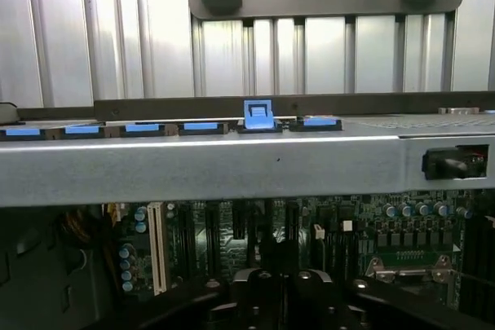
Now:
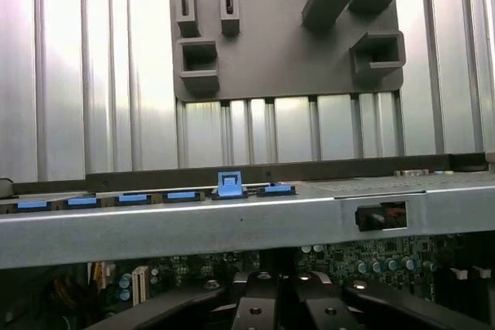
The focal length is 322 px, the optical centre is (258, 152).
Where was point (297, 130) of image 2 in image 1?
[329, 57]
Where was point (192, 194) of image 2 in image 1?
[214, 125]
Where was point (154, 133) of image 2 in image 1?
[167, 56]
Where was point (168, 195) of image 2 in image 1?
[185, 126]
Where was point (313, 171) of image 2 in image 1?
[347, 105]
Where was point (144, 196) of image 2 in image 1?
[156, 126]
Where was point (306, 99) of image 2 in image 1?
[342, 19]
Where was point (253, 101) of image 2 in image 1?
[280, 21]
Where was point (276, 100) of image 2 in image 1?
[308, 20]
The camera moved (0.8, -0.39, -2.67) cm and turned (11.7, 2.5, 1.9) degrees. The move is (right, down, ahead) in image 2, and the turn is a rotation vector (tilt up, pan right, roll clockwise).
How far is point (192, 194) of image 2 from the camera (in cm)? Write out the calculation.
Same point in image 1: (214, 125)
Lens distortion: small
With the camera's turn undone = (214, 125) rotated by (-11.7, -2.5, -1.9) degrees = (200, 193)
Parallax in x = 200 - 192 = 8 px, too small to triangulate
Depth by eye: about 13.7 cm
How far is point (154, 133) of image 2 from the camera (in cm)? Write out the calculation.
Same point in image 1: (167, 56)
Lens distortion: small
With the camera's turn undone = (167, 56) rotated by (-11.7, -2.5, -1.9) degrees = (153, 127)
Parallax in y = 127 - 133 = -6 px, too small to triangulate
Depth by eye: about 28.7 cm
